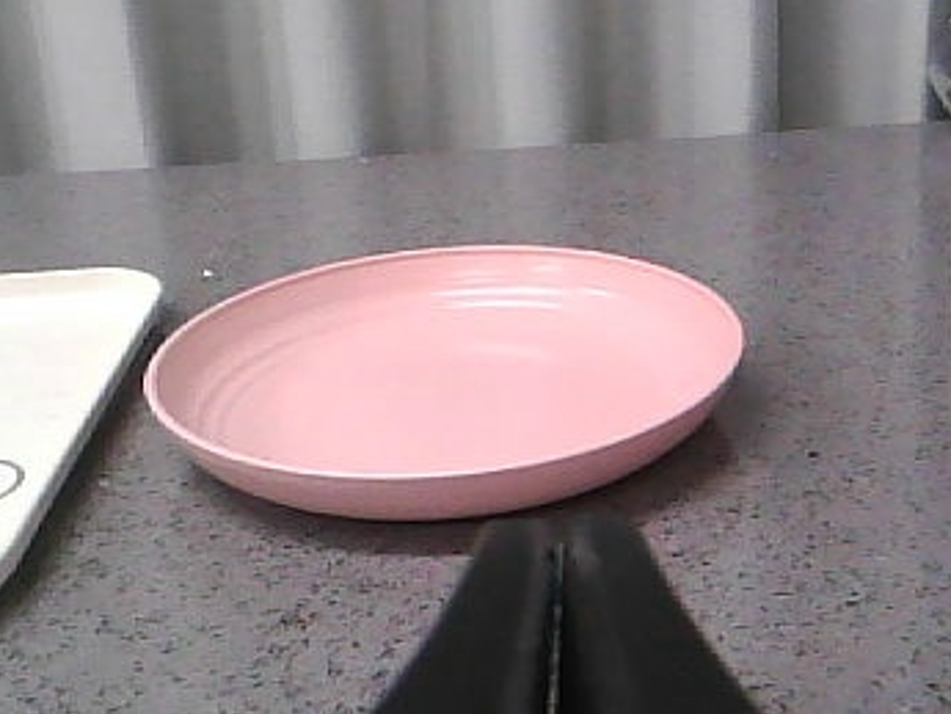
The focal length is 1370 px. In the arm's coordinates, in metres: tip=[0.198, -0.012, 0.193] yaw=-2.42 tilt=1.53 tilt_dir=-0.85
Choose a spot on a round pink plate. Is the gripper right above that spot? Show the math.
Round pink plate: at (425, 384)
Going straight down, the gripper lands: below the picture
Error right in the picture ≈ -0.048 m
Error up in the picture ≈ 0.321 m
Picture right, in the arm's axes = (cos(yaw), sin(yaw)) = (cos(-2.42), sin(-2.42)) = (-0.751, -0.661)
Picture up, in the arm's axes = (-sin(yaw), cos(yaw)) = (0.661, -0.751)
Move = error right * picture right + error up * picture up = -0.048 * (-0.751, -0.661) + 0.321 * (0.661, -0.751) = (0.248, -0.209) m
Target = tip + move = (0.198, -0.012) + (0.248, -0.209) = (0.446, -0.221) m
Distance to move = sqrt(0.248^2 + (-0.209)^2) = 0.324 m
Lined up (within 0.02 m)? 0.324 >= 0.02, so no
